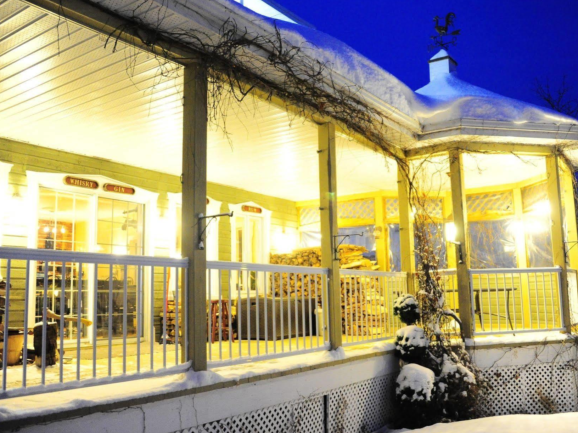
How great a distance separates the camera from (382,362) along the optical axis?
6051 millimetres

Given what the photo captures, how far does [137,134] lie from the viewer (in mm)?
6513

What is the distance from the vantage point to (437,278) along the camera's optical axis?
6.54 meters

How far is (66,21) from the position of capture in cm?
376

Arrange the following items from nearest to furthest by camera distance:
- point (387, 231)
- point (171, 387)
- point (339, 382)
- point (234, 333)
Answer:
point (171, 387)
point (339, 382)
point (234, 333)
point (387, 231)

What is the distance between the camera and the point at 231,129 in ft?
20.8

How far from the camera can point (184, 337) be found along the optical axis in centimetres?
406

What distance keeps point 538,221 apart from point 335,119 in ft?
18.1

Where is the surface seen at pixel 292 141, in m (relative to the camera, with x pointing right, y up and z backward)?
(0.05, 0.95, -6.82)

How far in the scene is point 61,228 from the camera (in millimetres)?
7271

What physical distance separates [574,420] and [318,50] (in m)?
4.57

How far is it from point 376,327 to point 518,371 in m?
1.84

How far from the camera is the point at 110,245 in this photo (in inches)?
307

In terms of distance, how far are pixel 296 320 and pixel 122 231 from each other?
4017 mm

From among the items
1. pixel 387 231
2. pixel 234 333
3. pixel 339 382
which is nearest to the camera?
pixel 339 382

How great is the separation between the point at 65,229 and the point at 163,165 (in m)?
1.69

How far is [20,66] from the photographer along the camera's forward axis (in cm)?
456

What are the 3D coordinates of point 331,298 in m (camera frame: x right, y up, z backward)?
(0.44, -0.86, -5.58)

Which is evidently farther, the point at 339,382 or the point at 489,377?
the point at 489,377

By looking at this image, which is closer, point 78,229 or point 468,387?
point 468,387

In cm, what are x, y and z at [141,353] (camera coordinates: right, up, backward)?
(-165, -155, -613)

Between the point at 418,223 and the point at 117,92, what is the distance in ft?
12.7

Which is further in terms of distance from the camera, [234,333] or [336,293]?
[234,333]
